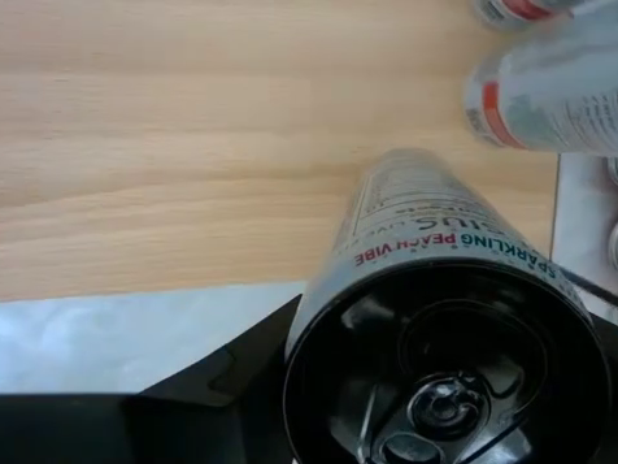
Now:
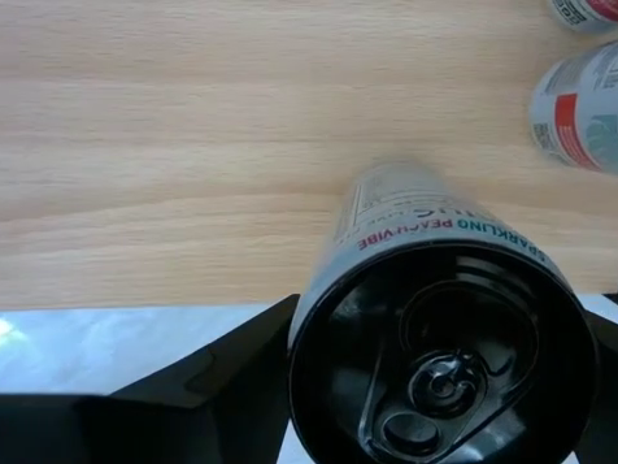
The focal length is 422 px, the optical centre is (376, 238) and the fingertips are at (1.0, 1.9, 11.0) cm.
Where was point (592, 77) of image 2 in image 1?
[509, 66]
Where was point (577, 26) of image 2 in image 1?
[497, 24]
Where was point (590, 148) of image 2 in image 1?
[511, 127]
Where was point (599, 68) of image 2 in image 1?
[514, 58]
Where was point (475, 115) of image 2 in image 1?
[420, 103]
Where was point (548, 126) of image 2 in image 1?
[478, 111]
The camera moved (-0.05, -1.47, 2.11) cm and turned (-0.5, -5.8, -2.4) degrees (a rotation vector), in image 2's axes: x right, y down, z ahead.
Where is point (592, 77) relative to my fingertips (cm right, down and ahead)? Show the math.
Same point in image 1: (509, 66)
Lens distortion: small
Without the rotation = (509, 66) rotated by (0.5, 5.8, 2.4) degrees = (566, 62)
Parallax in x = 566 - 592 = -26 px
Pixels from centre = 566 - 376 = 190 px
Depth = (focal length × move right - pixels from centre × move ahead) / parallax = (422 × (-0.05) - 190 × 2.11) / (-26) = (-21.1 - 400.9) / (-26) = -422 / (-26) = 16.2 cm
Right of the camera ≈ 8.4 cm
Down from the camera ≈ -6.3 cm
Offset = (right, down, depth) - fingertips = (8.4, -6.3, 16.2) - (1.0, 1.9, 11.0) = (7.4, -8.2, 5.2) cm
Between the fingers? no
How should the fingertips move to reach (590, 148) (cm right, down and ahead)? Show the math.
Same point in image 1: (511, 127)
Lens distortion: small
Without the rotation = (511, 127) rotated by (0.5, 5.8, 2.4) degrees = (565, 125)
Parallax in x = 565 - 590 = -25 px
Pixels from centre = 565 - 376 = 189 px
Depth = (focal length × move right - pixels from centre × move ahead) / parallax = (422 × (-0.05) - 189 × 2.11) / (-25) = (-21.1 - 398.79) / (-25) = -419.89 / (-25) = 16.8 cm
Right of the camera = (x - centre x) × depth / focal length = (590 - 376) × 16.8 / 422 = 8.5 cm
Down from the camera = (y - centre y) × depth / focal length = (148 - 238) × 16.8 / 422 = -3.6 cm
Offset = (right, down, depth) - fingertips = (8.5, -3.6, 16.8) - (1.0, 1.9, 11.0) = (7.5, -5.5, 5.8) cm
Between the fingers? no
